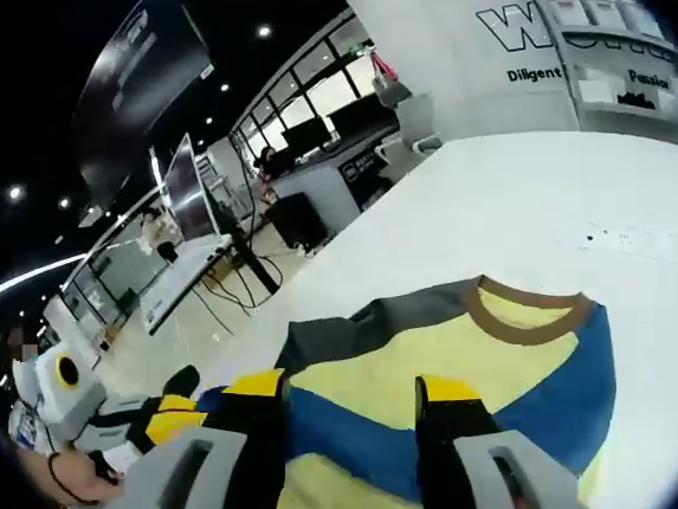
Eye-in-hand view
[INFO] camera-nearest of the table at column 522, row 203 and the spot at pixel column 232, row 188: The table at column 522, row 203
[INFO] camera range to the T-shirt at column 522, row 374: 14.6 cm
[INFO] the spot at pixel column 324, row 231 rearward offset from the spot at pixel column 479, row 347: 241.0 cm
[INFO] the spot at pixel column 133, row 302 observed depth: 383.4 cm
